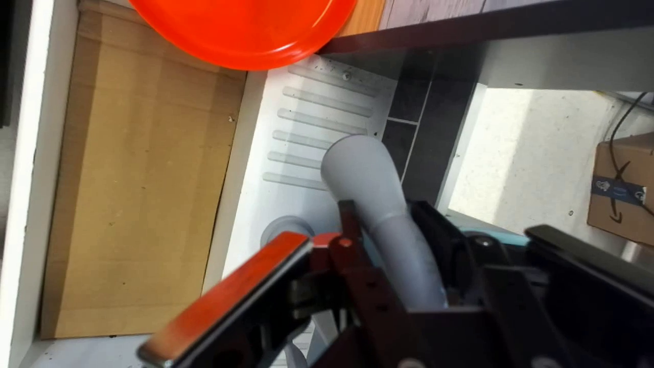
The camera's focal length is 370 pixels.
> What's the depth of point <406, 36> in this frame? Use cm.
From where the picture was taken, point <406, 36> is about 20.2 centimeters away.
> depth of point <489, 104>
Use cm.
Point <489, 104> sits 121.0 centimeters from the camera.
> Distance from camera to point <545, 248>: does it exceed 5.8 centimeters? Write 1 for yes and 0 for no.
1
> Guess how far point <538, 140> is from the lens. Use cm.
The camera is separated from point <538, 140> by 131.3 centimeters.
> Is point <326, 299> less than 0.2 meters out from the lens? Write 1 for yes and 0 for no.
1
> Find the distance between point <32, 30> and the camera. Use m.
The z-distance from the camera to point <32, 30> is 0.251 meters.
